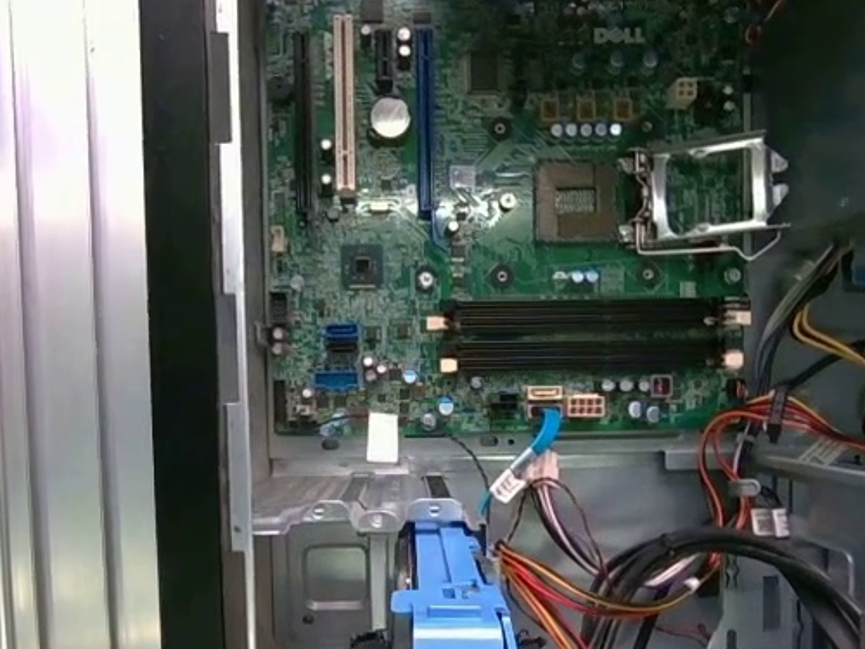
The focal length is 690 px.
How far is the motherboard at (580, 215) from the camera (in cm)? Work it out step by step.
Real size ~ 24.1 cm
Edges: (267, 215), (751, 215)
Size in pixels = 751 - 267 = 484 px
Depth = focal length * real size / size in pixels = 690 * 24.1 / 484 = 34.4 cm
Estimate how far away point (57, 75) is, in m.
0.361
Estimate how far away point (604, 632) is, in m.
0.311
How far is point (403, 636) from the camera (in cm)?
13.9
